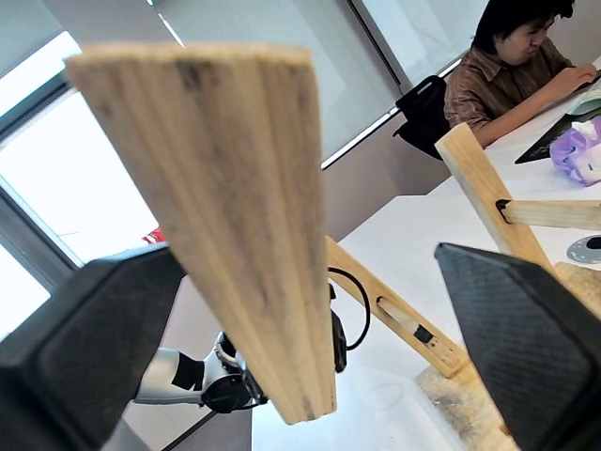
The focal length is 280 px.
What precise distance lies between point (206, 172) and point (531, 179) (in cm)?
73.9

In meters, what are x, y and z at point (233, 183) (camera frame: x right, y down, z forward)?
(-0.016, -0.013, 0.066)

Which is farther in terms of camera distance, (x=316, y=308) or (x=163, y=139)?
(x=316, y=308)

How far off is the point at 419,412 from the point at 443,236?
39.5 centimetres

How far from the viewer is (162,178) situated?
6.2 cm

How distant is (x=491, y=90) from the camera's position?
1018mm

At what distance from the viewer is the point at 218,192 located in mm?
66

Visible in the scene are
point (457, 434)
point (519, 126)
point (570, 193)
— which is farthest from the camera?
point (519, 126)

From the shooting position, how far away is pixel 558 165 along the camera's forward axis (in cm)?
54.3

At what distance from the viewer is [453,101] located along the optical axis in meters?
1.051

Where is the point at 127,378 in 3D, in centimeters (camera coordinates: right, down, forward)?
(-3.8, 3.0, 6.2)

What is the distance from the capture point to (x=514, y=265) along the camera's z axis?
6.1cm

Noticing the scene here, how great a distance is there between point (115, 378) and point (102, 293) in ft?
0.059

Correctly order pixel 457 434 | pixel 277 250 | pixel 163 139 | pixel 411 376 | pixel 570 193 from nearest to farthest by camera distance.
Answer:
pixel 163 139 → pixel 277 250 → pixel 457 434 → pixel 411 376 → pixel 570 193

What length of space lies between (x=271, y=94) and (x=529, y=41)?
123.8cm

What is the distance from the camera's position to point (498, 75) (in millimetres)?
1004

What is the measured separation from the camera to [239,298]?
0.286ft

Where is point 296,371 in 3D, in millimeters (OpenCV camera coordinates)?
(-3, 53, 115)

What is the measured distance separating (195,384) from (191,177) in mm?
424

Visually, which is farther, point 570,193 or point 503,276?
point 570,193

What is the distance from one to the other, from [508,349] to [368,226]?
945mm

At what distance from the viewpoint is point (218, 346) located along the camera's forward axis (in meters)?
0.416

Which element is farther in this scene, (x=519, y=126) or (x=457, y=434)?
(x=519, y=126)
